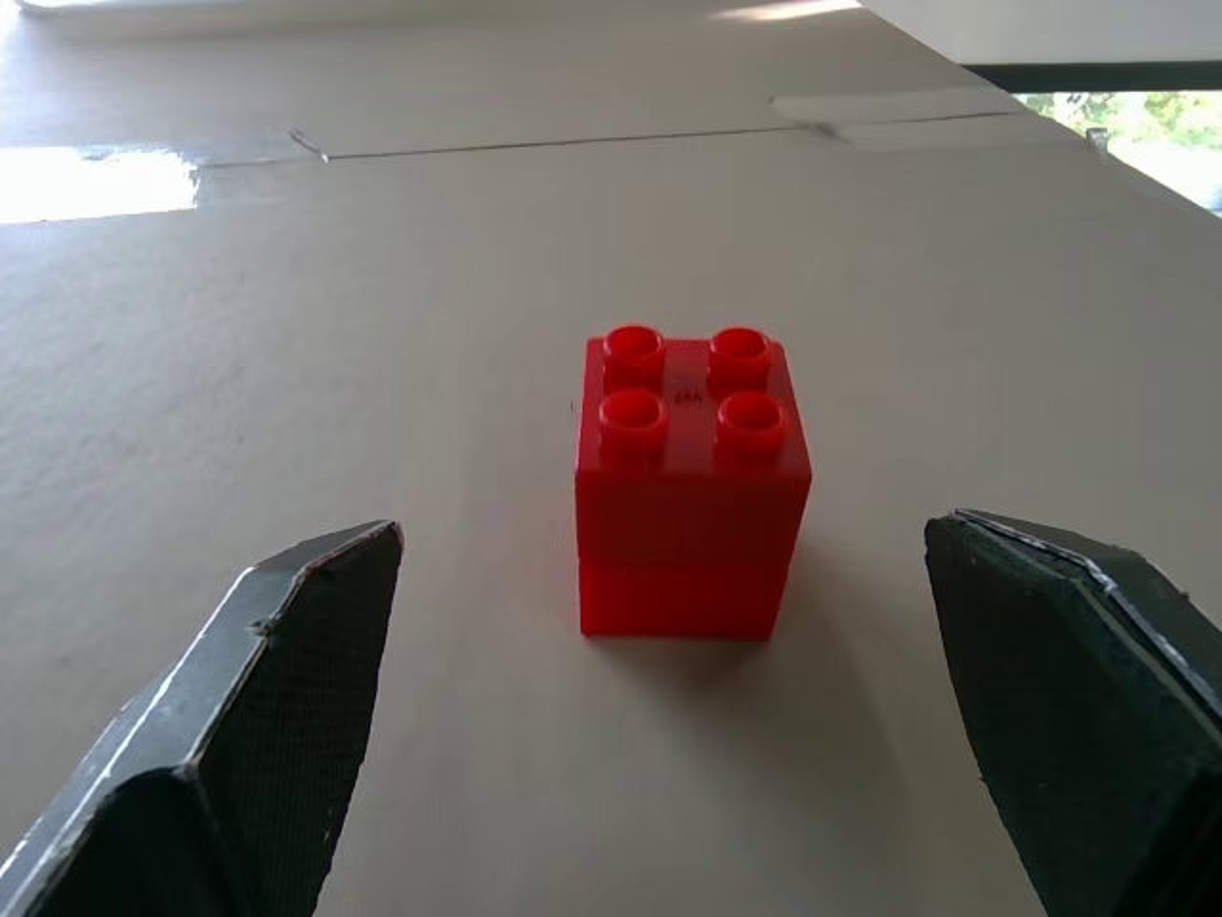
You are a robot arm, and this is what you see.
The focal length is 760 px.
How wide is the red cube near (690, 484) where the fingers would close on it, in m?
0.032 m or so.
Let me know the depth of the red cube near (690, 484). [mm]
It's roughly 105 mm from the lens.
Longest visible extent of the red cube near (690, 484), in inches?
I make the red cube near (690, 484) about 1.9 in.
